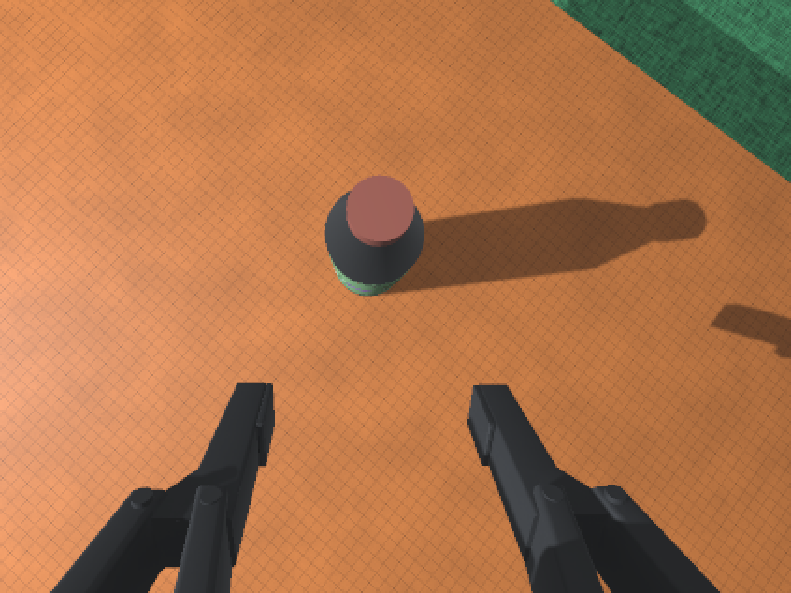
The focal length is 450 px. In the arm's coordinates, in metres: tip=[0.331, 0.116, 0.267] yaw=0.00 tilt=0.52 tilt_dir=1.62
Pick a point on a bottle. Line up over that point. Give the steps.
Bottle: at (376, 225)
Going straight down, the gripper lands at: (362, 355)
Error right in the image ≈ 0.002 m
Error up in the image ≈ 0.069 m
Image right, in the arm's axes = (cos(yaw), sin(yaw)) = (cos(0.00), sin(0.00)) = (1.000, 0.000)
Image up, in the arm's axes = (-sin(yaw), cos(yaw)) = (0.000, 1.000)
Move = error right × image right + error up × image up = 0.002 × (1.000, 0.000) + 0.069 × (0.000, 1.000) = (0.002, 0.069) m
New position = tip + move = (0.331, 0.116) + (0.002, 0.069) = (0.333, 0.185) m
Length of the move = √(0.002² + 0.069²) = 0.069 m
Already lined up (within 0.02 m)? 0.069 ≥ 0.02, so no
